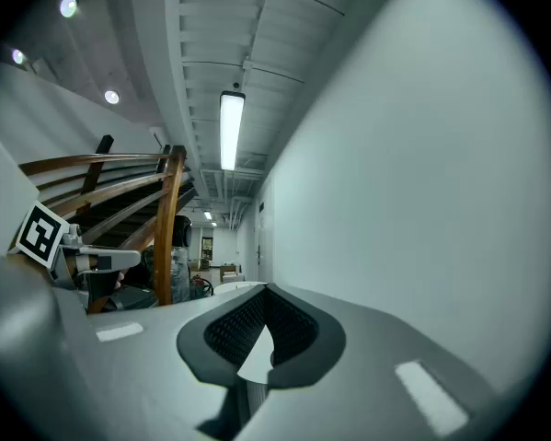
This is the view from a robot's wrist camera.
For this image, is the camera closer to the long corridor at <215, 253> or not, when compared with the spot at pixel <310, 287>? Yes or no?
no
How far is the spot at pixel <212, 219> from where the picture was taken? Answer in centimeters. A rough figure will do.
389 centimeters.
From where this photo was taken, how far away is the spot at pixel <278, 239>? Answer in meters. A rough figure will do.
1.47 meters, roughly.
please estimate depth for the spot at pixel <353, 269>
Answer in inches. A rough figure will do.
It's 22 inches away.
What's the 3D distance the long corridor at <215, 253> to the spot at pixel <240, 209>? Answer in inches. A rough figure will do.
It's about 71 inches.
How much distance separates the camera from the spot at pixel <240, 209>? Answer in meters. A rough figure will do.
Estimated at 3.65 meters.
